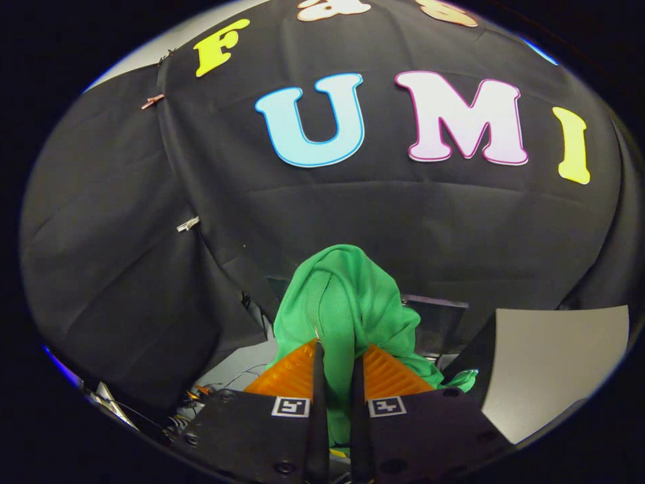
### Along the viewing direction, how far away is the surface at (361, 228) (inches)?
Roughly 27.5 in

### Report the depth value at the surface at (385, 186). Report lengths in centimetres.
Roughly 58.7 cm

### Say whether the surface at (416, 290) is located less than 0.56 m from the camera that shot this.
Nope

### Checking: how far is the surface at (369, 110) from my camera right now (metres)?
Roughly 0.463 m

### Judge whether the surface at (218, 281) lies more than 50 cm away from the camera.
Yep

